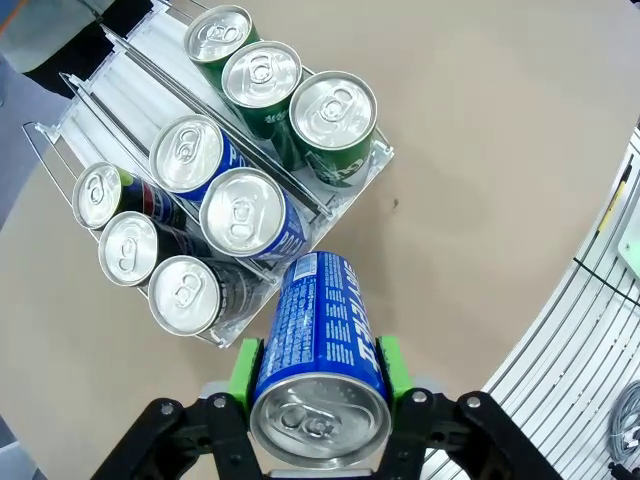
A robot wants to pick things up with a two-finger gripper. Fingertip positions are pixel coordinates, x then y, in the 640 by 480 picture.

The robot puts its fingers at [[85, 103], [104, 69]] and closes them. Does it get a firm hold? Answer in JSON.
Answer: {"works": false, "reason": "misses"}

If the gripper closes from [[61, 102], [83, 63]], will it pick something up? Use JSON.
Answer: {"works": true}

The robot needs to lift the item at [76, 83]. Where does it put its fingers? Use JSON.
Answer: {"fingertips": [[63, 93], [77, 69]]}

